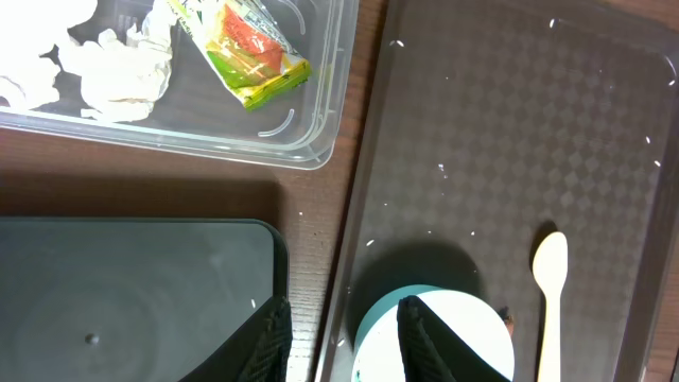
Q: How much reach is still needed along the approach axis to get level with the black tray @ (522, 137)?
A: around 8.3 in
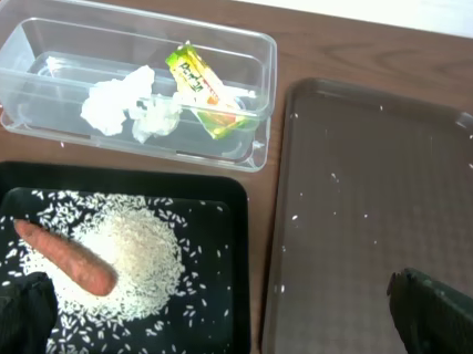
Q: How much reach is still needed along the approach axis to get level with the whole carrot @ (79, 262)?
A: around 7.4 in
